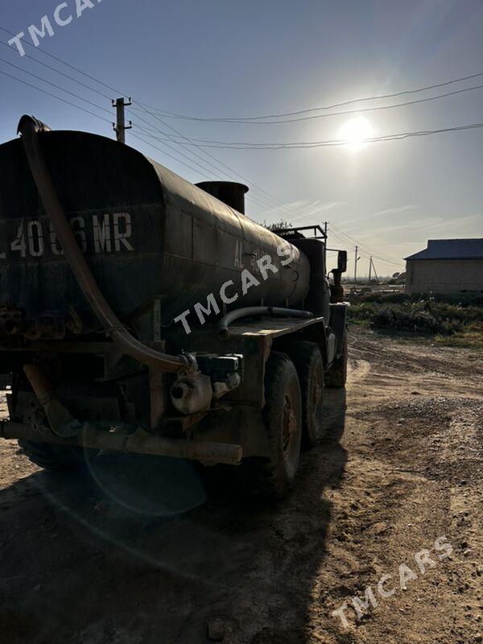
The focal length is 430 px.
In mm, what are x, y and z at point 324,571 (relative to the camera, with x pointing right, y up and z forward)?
(550, -1660, 2895)

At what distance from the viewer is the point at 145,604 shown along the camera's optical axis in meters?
2.59

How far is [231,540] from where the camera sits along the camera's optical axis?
3.28m

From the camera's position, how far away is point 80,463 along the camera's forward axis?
4.70 meters

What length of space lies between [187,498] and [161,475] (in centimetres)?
59

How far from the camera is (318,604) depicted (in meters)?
2.58

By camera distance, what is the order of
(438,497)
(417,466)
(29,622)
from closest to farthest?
(29,622) → (438,497) → (417,466)

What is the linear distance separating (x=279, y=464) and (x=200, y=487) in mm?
984

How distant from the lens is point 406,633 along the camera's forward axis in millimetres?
2346

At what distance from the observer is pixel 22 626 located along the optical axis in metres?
2.44

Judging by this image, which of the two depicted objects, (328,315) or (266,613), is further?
(328,315)

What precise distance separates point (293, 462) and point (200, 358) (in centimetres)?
181

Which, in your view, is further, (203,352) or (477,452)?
(477,452)

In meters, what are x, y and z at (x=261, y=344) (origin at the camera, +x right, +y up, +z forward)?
(0.15, -0.17, 3.31)

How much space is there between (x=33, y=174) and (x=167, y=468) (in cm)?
312

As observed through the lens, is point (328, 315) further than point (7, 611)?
Yes

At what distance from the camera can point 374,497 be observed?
3.92 meters

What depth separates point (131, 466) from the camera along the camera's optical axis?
15.3 feet

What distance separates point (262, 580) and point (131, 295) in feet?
6.72

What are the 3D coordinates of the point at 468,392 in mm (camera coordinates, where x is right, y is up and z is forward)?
(4242, -1318, 8133)

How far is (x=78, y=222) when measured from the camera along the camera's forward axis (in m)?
3.03

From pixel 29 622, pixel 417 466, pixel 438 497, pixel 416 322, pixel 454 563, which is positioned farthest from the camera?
pixel 416 322

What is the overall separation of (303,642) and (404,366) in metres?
9.79
